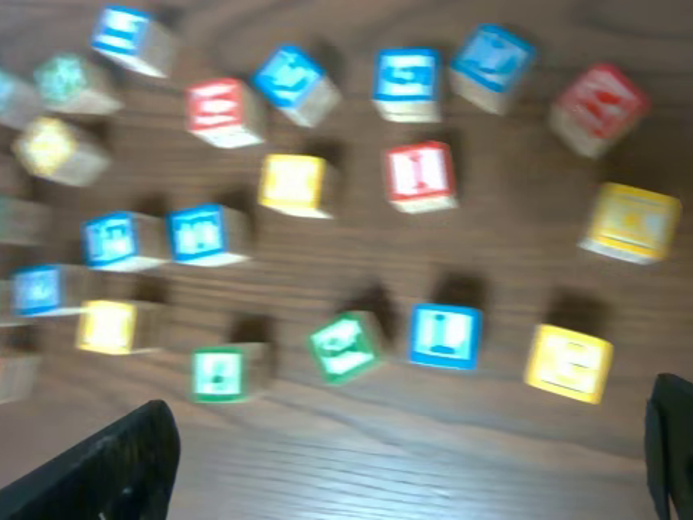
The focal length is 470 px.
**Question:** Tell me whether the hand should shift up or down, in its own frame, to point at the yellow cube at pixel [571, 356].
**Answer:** Go down.

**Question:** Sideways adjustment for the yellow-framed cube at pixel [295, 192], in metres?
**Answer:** About 0.059 metres left, I think.

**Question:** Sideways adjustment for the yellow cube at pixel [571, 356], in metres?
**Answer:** About 0.081 metres right, I think.

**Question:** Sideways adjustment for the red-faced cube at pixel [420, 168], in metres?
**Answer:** About 0.011 metres right, I think.

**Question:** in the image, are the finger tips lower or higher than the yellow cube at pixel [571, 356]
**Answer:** The finger tips are lower in the image.

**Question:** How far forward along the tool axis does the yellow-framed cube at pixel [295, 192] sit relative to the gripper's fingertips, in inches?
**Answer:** Close to 7.1 inches.

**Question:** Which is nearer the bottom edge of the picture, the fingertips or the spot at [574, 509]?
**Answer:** The spot at [574, 509] is closer to the bottom edge than the fingertips.

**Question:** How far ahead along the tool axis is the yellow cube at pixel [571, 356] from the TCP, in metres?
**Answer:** 0.111 metres.

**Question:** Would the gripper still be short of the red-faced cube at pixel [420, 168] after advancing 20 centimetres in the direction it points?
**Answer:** no

